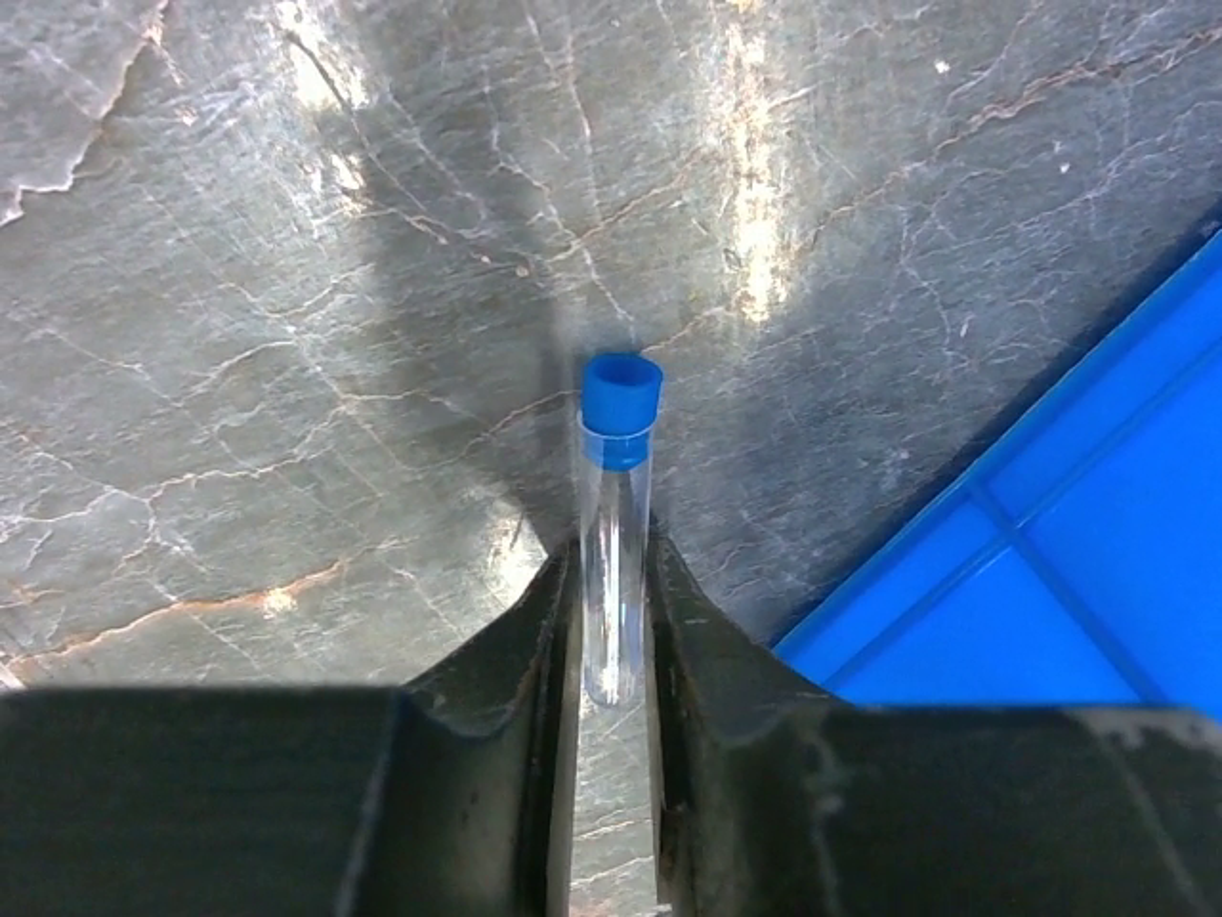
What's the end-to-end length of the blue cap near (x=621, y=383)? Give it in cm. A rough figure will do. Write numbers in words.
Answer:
two centimetres
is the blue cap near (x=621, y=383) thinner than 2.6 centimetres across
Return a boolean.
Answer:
true
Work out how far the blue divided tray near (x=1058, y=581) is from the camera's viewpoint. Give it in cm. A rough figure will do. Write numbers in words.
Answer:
thirteen centimetres
